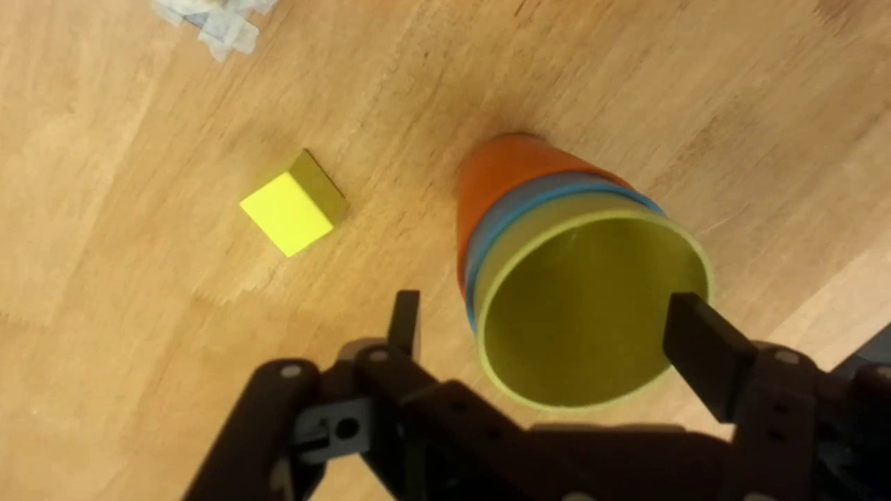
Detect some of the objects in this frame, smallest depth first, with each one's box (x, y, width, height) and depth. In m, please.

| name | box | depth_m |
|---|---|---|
| blue cup | [464, 172, 200, 160] | 0.176 |
| orange cup | [457, 134, 176, 159] | 0.215 |
| yellow cup | [473, 193, 240, 217] | 0.228 |
| yellow cube | [240, 150, 107, 106] | 0.232 |

